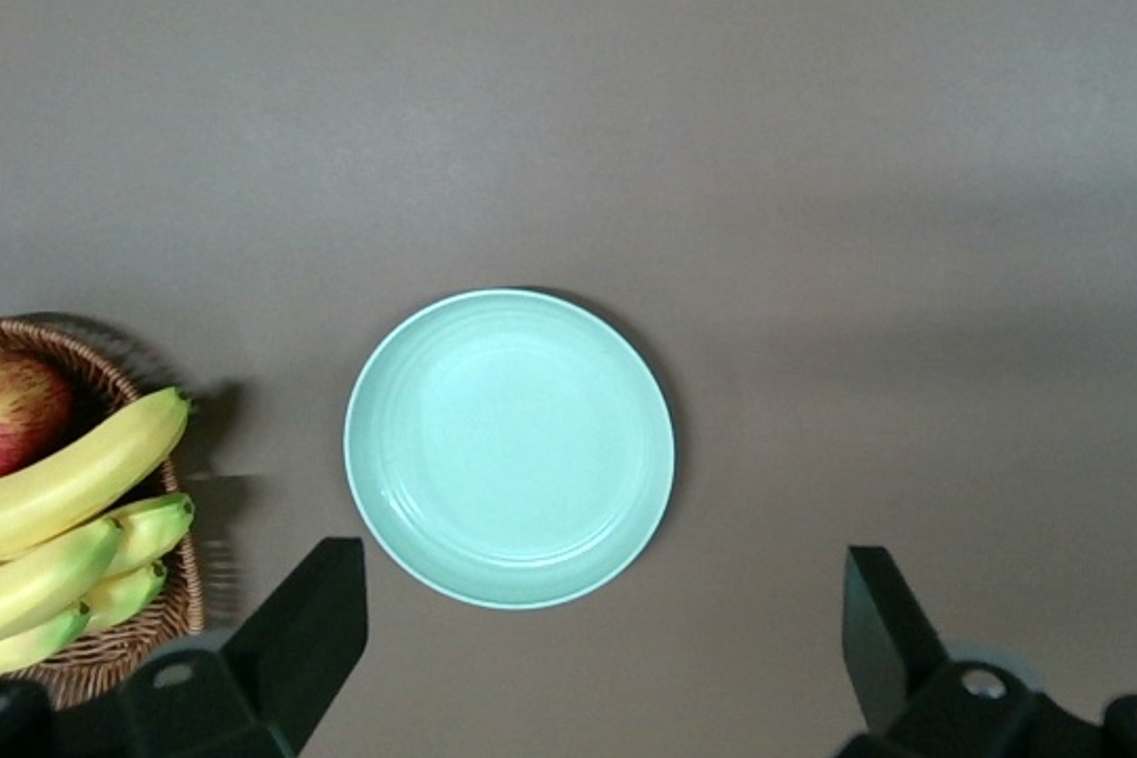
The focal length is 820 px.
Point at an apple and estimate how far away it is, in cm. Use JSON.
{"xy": [13, 413], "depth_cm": 44.9}
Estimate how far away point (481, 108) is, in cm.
48.5
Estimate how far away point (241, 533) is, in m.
0.526
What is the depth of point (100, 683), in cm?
53.3
